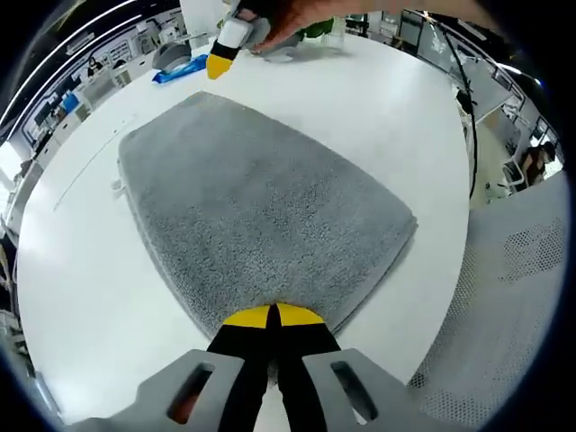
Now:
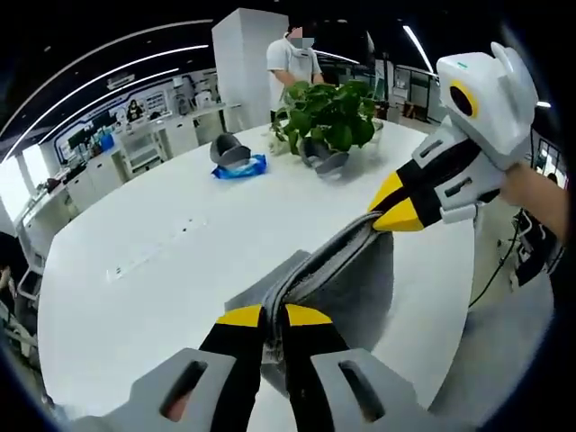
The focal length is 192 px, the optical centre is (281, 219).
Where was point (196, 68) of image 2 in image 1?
[161, 10]
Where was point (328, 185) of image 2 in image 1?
[276, 67]
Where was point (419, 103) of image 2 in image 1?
[409, 40]
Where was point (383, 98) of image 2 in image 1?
[362, 19]
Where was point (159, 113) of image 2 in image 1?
[124, 61]
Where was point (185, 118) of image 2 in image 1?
[148, 55]
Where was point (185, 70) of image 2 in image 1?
[149, 15]
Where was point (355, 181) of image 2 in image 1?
[309, 62]
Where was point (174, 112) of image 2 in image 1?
[137, 54]
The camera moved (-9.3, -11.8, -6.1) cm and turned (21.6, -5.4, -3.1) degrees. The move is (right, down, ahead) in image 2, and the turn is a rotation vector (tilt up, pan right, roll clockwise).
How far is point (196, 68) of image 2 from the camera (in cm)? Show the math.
Same point in image 1: (161, 10)
Lens distortion: too large to triangulate
Estimated depth ~ 413.5 cm
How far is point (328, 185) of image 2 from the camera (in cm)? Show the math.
Same point in image 1: (276, 67)
Lens distortion: too large to triangulate
Estimated depth ~ 50.8 cm
